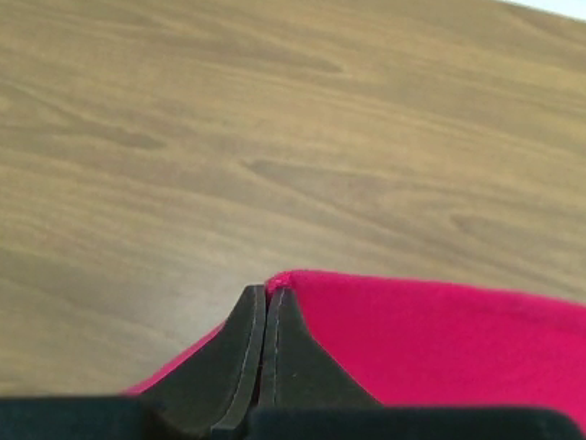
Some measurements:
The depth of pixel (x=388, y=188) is 32 cm.
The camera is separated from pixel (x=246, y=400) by 8 cm.
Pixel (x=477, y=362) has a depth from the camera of 28 cm.
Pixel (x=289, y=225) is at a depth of 32 cm.
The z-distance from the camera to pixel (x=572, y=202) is 31 cm.
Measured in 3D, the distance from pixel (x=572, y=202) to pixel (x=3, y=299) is 33 cm.
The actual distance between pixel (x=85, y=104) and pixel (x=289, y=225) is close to 15 cm.
